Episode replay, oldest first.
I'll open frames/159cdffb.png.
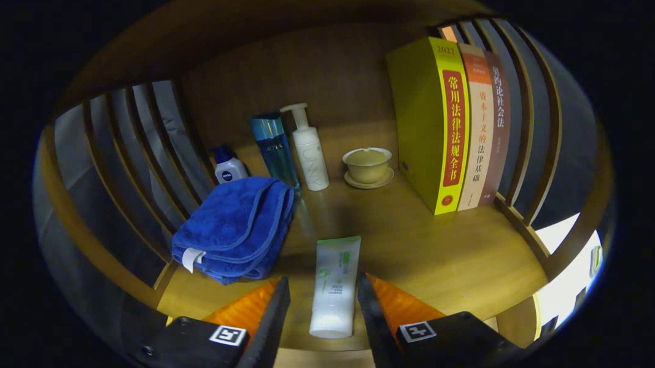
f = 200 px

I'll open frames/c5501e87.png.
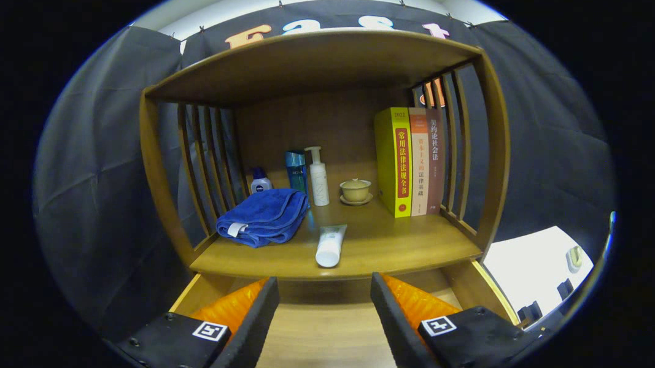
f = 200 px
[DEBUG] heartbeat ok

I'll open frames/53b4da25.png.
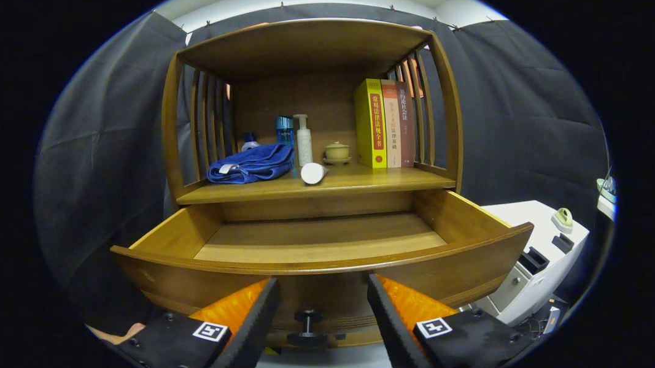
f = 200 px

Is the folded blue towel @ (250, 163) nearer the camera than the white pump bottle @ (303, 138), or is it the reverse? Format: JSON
{"estimate": "folded blue towel"}
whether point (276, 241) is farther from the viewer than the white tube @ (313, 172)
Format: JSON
{"estimate": true}
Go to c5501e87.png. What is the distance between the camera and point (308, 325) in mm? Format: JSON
{"estimate_mm": 271}
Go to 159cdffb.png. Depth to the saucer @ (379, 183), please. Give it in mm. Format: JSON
{"estimate_mm": 313}
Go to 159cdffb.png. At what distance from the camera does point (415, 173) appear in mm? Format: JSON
{"estimate_mm": 284}
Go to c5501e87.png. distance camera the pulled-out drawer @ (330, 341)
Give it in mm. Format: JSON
{"estimate_mm": 229}
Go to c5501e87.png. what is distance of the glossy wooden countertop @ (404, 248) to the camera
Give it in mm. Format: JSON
{"estimate_mm": 294}
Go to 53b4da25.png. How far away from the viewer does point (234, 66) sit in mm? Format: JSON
{"estimate_mm": 397}
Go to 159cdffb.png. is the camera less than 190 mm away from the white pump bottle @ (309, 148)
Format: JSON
{"estimate": false}
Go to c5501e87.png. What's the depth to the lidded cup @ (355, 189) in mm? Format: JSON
{"estimate_mm": 491}
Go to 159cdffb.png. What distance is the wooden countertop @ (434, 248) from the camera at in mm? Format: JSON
{"estimate_mm": 185}
